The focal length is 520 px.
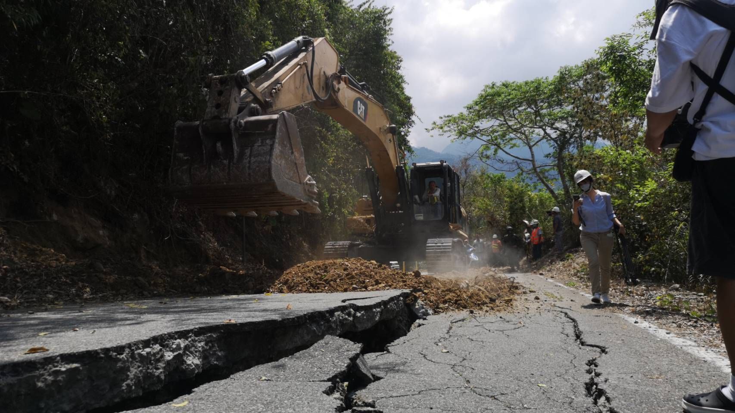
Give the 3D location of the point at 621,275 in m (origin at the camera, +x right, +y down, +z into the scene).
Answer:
(4.54, 1.23, 9.30)

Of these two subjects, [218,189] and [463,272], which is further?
[463,272]

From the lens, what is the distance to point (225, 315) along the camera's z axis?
3318 mm

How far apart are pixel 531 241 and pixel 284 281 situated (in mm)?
13615

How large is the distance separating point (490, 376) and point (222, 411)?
166 cm

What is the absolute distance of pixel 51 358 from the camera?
191cm

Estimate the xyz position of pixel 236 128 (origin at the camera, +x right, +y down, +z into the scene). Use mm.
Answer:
(-1461, -869, 5824)

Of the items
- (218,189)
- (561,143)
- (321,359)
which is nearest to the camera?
(321,359)

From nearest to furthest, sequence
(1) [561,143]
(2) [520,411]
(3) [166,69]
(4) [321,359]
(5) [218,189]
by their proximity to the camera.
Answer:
(2) [520,411] → (4) [321,359] → (5) [218,189] → (3) [166,69] → (1) [561,143]

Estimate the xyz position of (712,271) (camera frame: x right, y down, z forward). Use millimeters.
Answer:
(1432, 269, 2164)

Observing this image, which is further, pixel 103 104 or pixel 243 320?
pixel 103 104

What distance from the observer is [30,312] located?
416 cm

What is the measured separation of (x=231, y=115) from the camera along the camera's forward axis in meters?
5.87

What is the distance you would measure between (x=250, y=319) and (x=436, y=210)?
8.90m

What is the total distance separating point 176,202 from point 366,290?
463 centimetres

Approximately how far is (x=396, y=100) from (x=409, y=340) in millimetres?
18606

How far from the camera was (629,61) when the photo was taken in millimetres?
13109

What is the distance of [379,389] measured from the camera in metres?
2.84

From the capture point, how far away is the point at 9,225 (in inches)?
244

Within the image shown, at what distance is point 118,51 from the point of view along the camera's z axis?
267 inches

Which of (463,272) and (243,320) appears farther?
(463,272)

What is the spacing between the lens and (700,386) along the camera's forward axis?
2.82 metres

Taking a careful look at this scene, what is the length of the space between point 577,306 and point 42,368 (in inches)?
230
